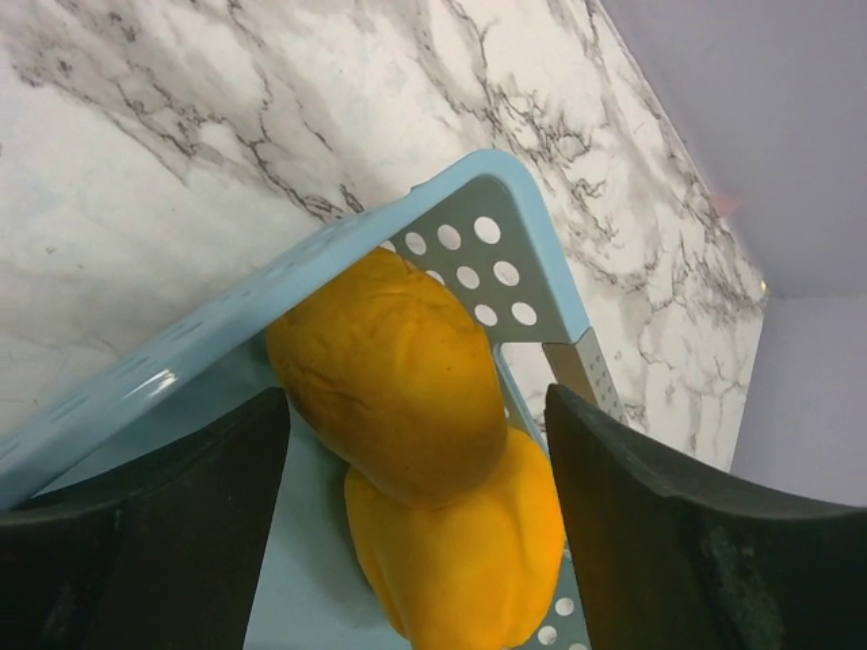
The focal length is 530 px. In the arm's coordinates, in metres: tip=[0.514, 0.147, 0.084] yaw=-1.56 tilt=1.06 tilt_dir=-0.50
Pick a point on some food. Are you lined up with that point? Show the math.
Food: at (384, 362)
Going straight down, the gripper lands at: (415, 398)
Gap right in the picture ≈ -0.015 m
Gap up in the picture ≈ 0.011 m
Picture right, in the arm's axes = (cos(yaw), sin(yaw)) = (cos(-1.56), sin(-1.56)) = (0.011, -1.000)
Picture up, in the arm's axes = (-sin(yaw), cos(yaw)) = (1.000, 0.011)
Move = gap right × picture right + gap up × picture up = -0.015 × (0.011, -1.000) + 0.011 × (1.000, 0.011) = (0.011, 0.015) m
New position = tip + move = (0.514, 0.147) + (0.011, 0.015) = (0.525, 0.162) m
Length of the move = √(0.011² + 0.015²) = 0.019 m
Lined up (within 0.02 m)? 0.019 < 0.02, so yes
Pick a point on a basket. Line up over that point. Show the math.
Basket: at (474, 226)
Going straight down, the gripper lands at: (415, 398)
Gap right in the picture ≈ 0.019 m
Gap up in the picture ≈ 0.050 m
Picture right, in the arm's axes = (cos(yaw), sin(yaw)) = (cos(-1.56), sin(-1.56)) = (0.011, -1.000)
Picture up, in the arm's axes = (-sin(yaw), cos(yaw)) = (1.000, 0.011)
Move = gap right × picture right + gap up × picture up = 0.019 × (0.011, -1.000) + 0.050 × (1.000, 0.011) = (0.050, -0.018) m
New position = tip + move = (0.514, 0.147) + (0.050, -0.018) = (0.564, 0.129) m
Length of the move = √(0.050² + (-0.018)²) = 0.053 m
Lined up to begin with (within 0.02 m)? 0.053 ≥ 0.02, so no
